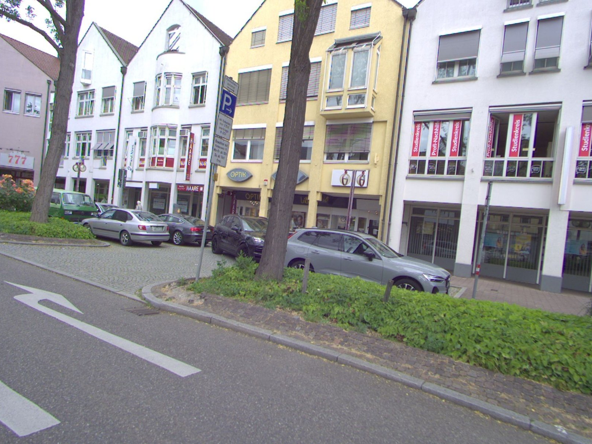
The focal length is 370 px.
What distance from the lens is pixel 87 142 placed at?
31162 mm

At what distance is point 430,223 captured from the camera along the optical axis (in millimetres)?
19230

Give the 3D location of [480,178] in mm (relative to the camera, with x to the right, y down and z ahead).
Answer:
(7780, -1753, 15532)

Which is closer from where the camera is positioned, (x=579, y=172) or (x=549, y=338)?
(x=549, y=338)

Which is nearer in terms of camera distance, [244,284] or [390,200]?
[244,284]

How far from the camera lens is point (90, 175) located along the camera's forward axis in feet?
99.7

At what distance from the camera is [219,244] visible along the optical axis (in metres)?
14.8

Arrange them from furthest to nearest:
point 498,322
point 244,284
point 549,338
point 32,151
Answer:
point 32,151 > point 244,284 > point 498,322 > point 549,338

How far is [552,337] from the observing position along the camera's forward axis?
4345 mm

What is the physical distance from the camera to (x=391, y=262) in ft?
29.6

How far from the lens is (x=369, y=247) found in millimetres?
9418

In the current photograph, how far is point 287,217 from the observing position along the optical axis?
7380mm

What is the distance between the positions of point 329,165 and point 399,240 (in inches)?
207

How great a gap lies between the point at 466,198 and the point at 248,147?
493 inches

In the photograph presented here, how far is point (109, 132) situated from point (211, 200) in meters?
12.8

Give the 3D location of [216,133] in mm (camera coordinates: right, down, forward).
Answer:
(-1471, -1569, 6803)

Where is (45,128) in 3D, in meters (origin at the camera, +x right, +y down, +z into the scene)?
(-25.01, -8.97, 36.53)

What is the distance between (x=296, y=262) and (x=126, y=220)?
27.5 feet

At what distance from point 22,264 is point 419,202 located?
49.8 feet

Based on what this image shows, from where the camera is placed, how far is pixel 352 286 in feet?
21.2

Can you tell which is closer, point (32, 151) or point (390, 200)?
point (390, 200)

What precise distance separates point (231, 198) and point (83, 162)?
15432mm

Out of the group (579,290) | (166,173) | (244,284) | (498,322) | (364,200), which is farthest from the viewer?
(166,173)
